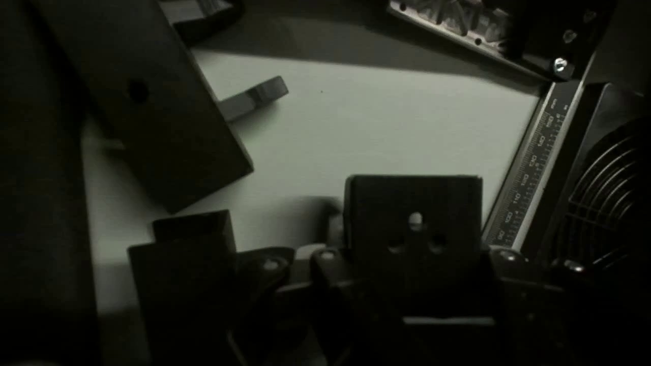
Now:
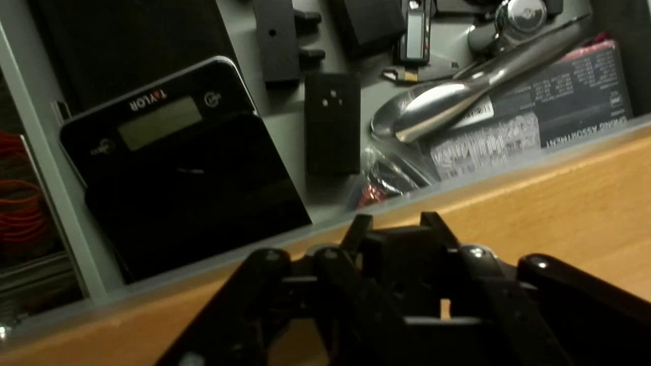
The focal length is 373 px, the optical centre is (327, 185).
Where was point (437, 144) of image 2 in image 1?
out of view
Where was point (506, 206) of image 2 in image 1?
out of view
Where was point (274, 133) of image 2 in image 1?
out of view
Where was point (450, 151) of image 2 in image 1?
out of view
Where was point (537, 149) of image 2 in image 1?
out of view
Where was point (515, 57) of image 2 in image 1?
out of view
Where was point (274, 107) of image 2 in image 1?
out of view
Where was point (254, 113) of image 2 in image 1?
out of view
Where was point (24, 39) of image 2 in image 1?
out of view
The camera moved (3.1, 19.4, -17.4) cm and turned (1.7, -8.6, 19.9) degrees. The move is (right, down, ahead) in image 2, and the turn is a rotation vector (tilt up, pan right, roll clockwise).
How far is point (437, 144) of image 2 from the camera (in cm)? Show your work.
In image 1: out of view, so can't triangulate
Estimated depth ≈ 33.0 cm
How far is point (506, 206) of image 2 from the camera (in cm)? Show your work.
In image 1: out of view, so can't triangulate
Estimated depth ≈ 21.3 cm
